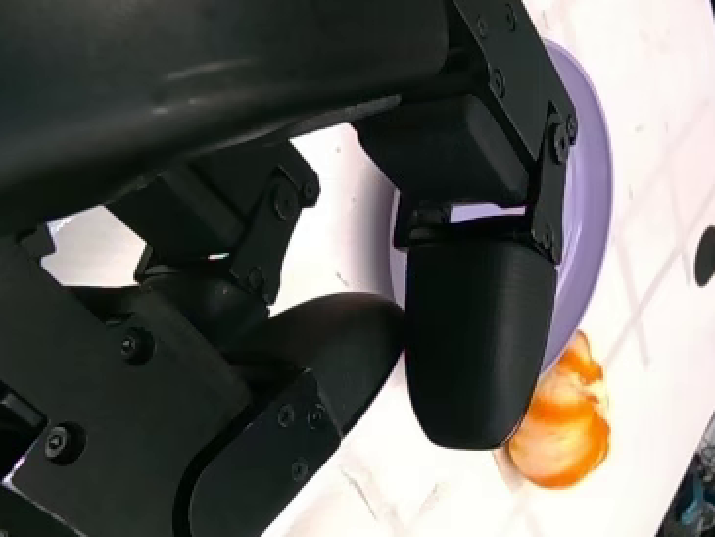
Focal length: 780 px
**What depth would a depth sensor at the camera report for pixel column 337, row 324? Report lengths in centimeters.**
12.8 centimetres

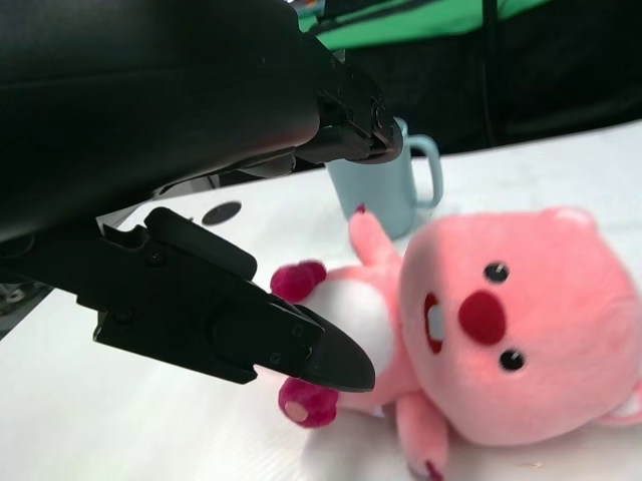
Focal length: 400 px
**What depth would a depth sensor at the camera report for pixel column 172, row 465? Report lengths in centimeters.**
26.1 centimetres

